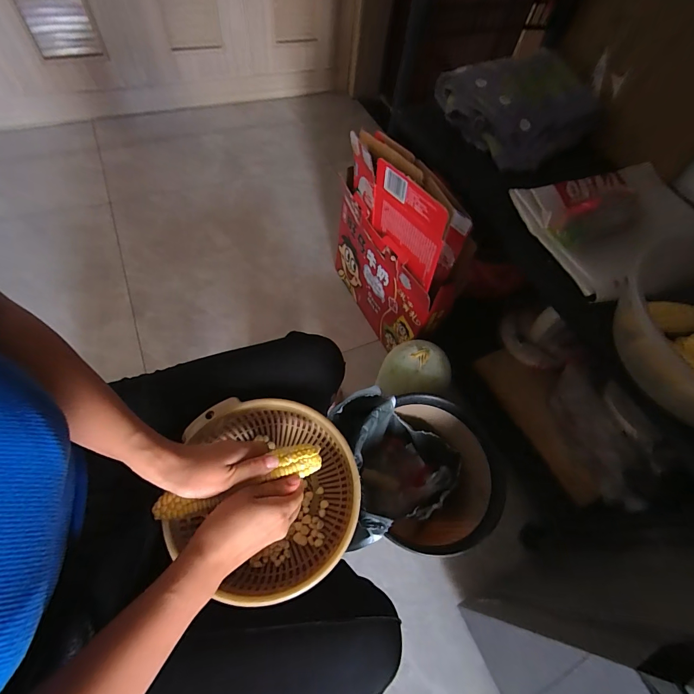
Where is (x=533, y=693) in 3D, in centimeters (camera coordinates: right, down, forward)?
(33.9, 63.1, 63.9)

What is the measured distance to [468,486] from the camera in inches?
25.81

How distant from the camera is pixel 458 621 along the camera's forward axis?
697 mm

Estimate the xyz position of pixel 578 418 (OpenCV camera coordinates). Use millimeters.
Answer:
(481, 149, 731)

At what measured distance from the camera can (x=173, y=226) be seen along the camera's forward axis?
121.2 cm

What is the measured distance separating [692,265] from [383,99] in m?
1.61

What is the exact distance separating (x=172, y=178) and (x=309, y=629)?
56.49 inches

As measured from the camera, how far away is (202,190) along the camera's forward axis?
4.261 ft

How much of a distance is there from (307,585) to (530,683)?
609 millimetres

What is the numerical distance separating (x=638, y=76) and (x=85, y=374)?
110.9 centimetres

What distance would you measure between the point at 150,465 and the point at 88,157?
1.52 m

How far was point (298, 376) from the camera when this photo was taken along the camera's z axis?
0.45m

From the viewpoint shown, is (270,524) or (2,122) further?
(2,122)

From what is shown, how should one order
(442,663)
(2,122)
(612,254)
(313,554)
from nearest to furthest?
(313,554)
(612,254)
(442,663)
(2,122)

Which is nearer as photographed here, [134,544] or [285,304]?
[134,544]

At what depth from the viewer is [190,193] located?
1269 mm

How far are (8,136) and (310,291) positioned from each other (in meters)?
1.26

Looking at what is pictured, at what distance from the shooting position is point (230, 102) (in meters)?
1.59

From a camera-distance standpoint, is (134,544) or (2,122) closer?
(134,544)

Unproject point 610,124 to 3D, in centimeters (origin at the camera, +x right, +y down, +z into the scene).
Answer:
(59.3, -50.1, 79.1)

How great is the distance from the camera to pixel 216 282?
1.03 meters

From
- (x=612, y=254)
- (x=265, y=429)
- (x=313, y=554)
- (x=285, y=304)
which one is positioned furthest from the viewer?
(x=285, y=304)

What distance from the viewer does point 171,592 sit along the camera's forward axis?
0.914 feet
